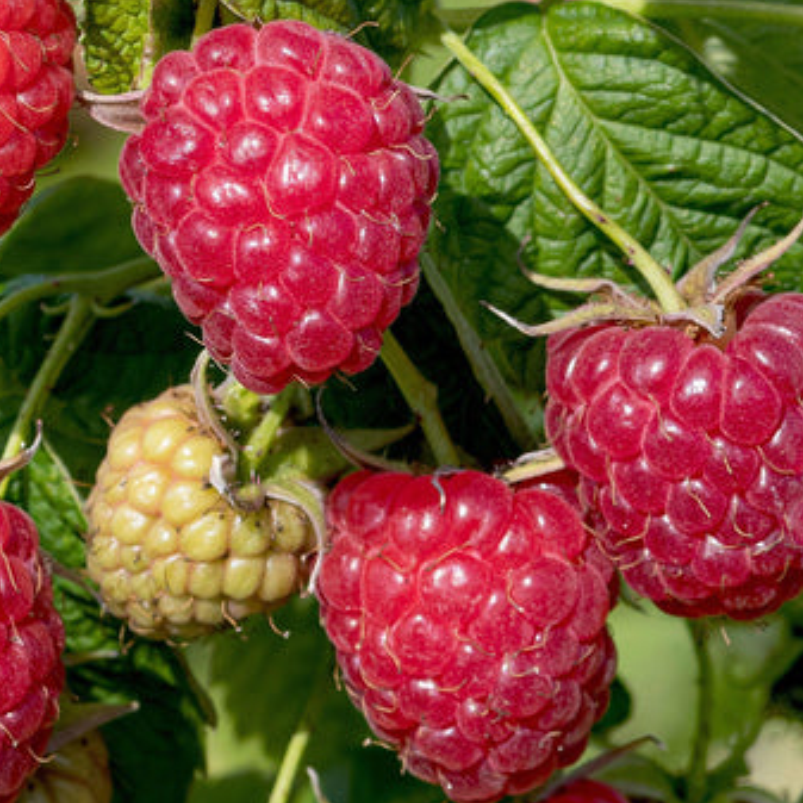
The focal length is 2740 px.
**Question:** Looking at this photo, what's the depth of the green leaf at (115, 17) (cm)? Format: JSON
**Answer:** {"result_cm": 19.0}

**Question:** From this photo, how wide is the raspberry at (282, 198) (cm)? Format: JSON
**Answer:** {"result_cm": 2.0}

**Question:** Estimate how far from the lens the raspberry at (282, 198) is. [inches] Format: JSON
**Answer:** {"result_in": 7.1}

